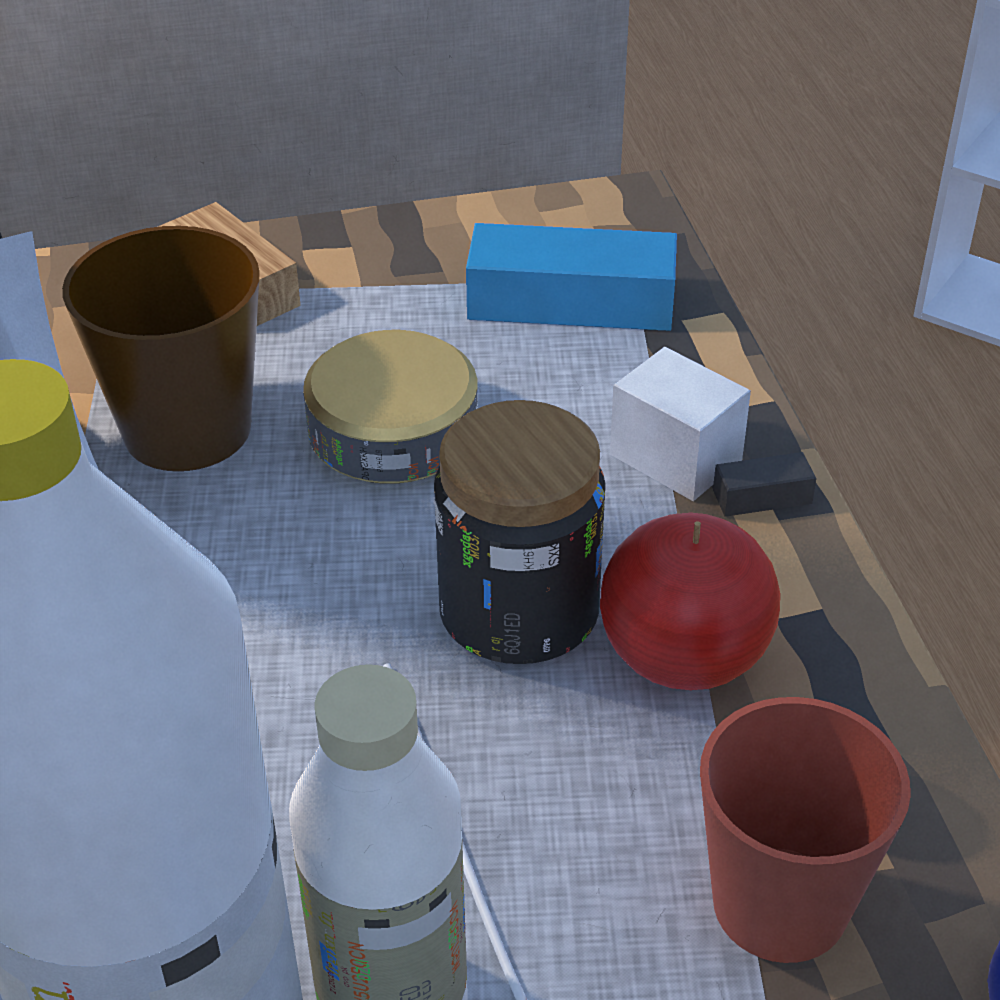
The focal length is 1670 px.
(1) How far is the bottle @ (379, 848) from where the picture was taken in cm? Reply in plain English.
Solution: The distance from the camera to the bottle @ (379, 848) comes out to 50.2 cm.
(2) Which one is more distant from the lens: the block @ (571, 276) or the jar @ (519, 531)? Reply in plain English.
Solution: Looking at the block @ (571, 276) and the jar @ (519, 531), the one further back is the block.
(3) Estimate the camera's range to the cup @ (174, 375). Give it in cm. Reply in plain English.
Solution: The z-distance from the camera to the cup @ (174, 375) is 76.2 cm.
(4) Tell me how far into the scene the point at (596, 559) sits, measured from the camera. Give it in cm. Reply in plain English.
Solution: The distance from the camera to the point at (596, 559) comes out to 69.9 cm.
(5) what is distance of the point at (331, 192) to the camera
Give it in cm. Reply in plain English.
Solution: The depth of the point at (331, 192) is 111.0 cm.
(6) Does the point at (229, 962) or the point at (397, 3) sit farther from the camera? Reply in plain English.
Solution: As for the point at (229, 962) and the point at (397, 3), the farther away is the point at (397, 3).
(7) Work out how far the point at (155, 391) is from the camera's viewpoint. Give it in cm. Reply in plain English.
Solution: The point at (155, 391) has a depth from the camera of 76.9 cm.
